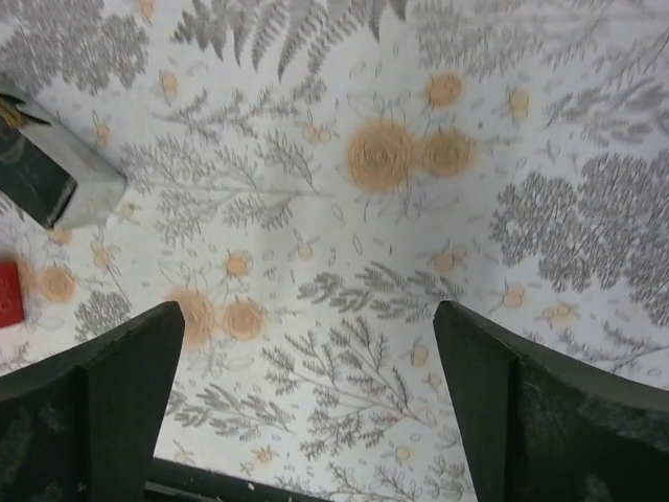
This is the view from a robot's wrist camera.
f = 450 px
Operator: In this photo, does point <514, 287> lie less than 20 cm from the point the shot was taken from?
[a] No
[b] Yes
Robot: [a]
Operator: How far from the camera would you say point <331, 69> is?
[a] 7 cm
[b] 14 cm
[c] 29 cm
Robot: [c]
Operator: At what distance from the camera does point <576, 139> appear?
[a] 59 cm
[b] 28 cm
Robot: [b]
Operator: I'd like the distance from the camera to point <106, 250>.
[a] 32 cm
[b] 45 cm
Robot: [a]
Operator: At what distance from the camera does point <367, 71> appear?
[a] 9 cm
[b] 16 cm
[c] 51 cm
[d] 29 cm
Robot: [d]
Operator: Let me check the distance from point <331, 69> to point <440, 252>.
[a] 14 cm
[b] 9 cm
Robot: [a]
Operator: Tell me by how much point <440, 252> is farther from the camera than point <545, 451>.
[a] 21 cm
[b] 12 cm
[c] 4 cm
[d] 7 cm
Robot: [a]
